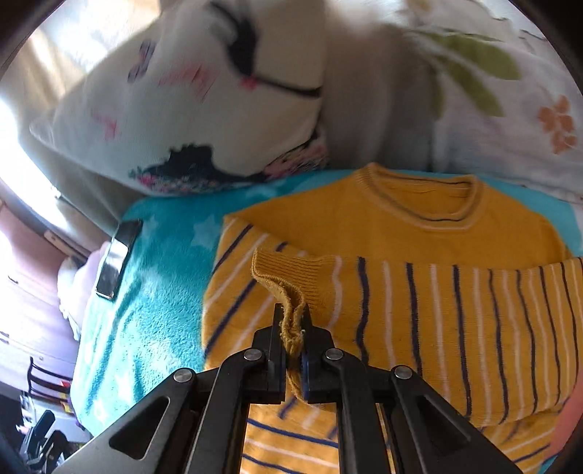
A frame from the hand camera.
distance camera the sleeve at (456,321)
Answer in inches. 5.2
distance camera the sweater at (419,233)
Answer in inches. 7.0
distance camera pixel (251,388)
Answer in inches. 2.6
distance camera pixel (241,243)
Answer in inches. 8.2
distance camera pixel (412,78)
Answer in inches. 6.0
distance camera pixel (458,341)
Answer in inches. 4.9
